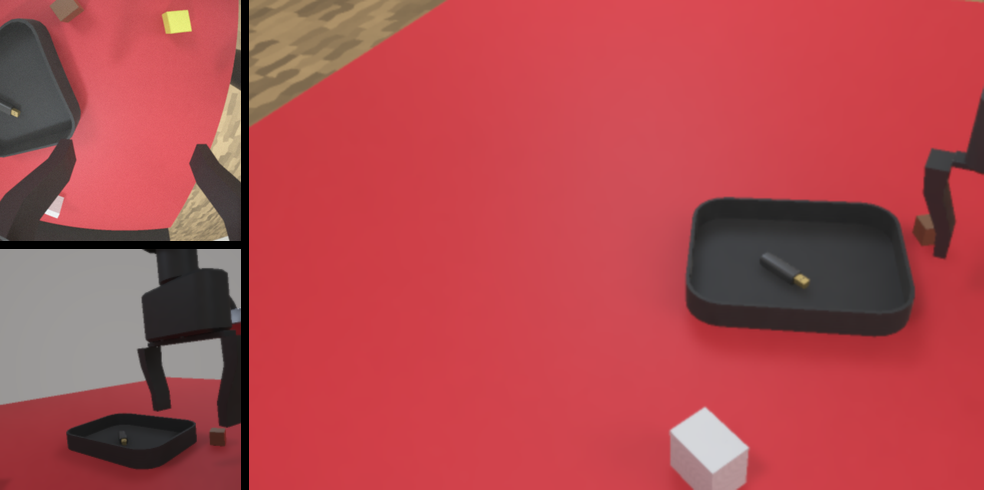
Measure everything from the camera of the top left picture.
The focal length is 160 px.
Between the block @ (177, 21) and the plug @ (4, 106), the more distant from the lens is the plug.
From the viewpoint of this photo, the tray @ (22, 86) is seven inches away.
Relative to the camera, the spot at (233, 46) sits at a depth of six inches.
Looking at the cube @ (66, 9) and the spot at (66, 132), what sits nearer the lens is the cube @ (66, 9).
A string stretched from the block @ (177, 21) to the spot at (165, 109) would measure four inches.
Comparing how far the spot at (53, 210) and the spot at (130, 66) are from the camera, the farther is the spot at (53, 210).
